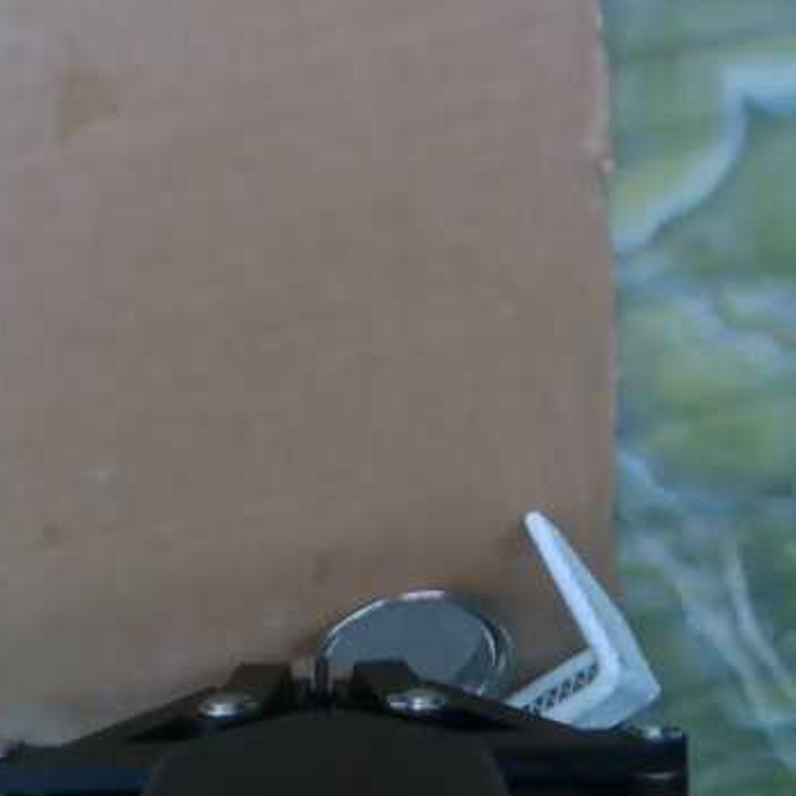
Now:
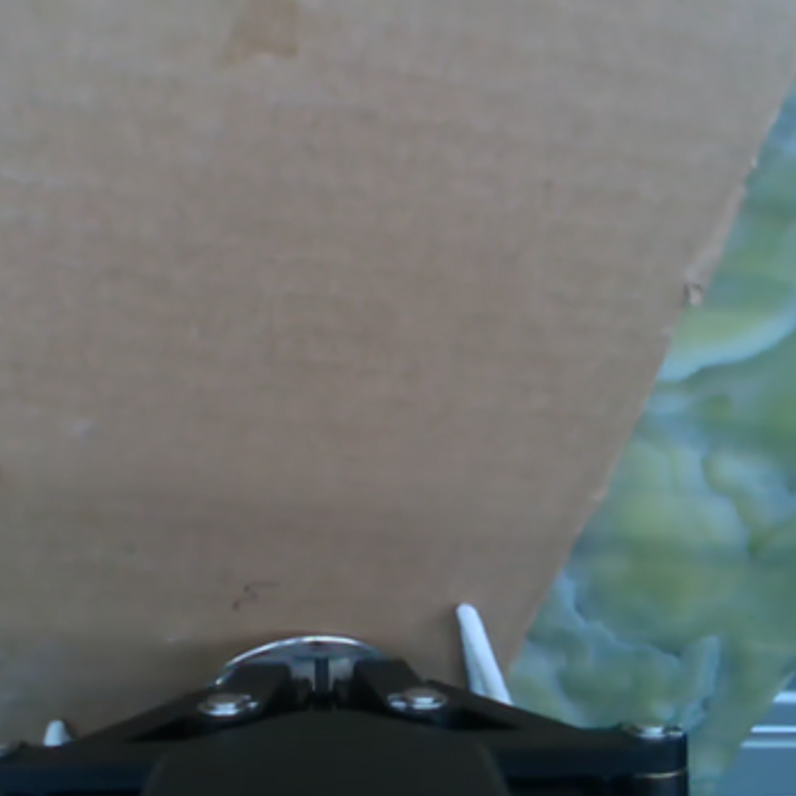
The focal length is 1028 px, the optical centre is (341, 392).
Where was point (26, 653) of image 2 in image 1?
[157, 670]
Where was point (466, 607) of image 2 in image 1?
[533, 517]
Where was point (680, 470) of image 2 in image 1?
[693, 324]
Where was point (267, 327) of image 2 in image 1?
[217, 338]
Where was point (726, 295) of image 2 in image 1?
[649, 148]
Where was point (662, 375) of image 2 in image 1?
[618, 246]
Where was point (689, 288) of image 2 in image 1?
[598, 159]
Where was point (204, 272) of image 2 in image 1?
[139, 313]
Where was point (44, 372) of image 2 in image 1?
[53, 441]
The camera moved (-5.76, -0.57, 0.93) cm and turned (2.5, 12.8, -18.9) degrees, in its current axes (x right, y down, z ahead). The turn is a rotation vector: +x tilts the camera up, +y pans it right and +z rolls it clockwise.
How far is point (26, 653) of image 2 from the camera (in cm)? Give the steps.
In image 1: (157, 670)
Lens distortion: small
With the camera's turn undone = (157, 670) rotated by (-2.5, -12.8, 18.9) degrees = (-192, 620)
Shift in x = -192 - 26 = -218 px
Pixels from centre = -192 - 341 = -533 px
Depth = (focal length × move right - pixels from centre × move ahead) / shift = (1028 × (-5.76) - (-533) × 0.93) / (-218) = (-5921.28 - (-495.69)) / (-218) = -5425.59 / (-218) = 24.9 cm
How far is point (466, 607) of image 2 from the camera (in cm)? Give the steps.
In image 1: (533, 517)
Lens distortion: small
With the camera's turn undone = (533, 517) rotated by (-2.5, -12.8, 18.9) degrees = (248, 578)
Shift in x = 248 - 466 = -218 px
Pixels from centre = 248 - 341 = -93 px
Depth = (focal length × move right - pixels from centre × move ahead) / shift = (1028 × (-5.76) - (-93) × 0.93) / (-218) = (-5921.28 - (-86.49)) / (-218) = -5834.79 / (-218) = 26.8 cm
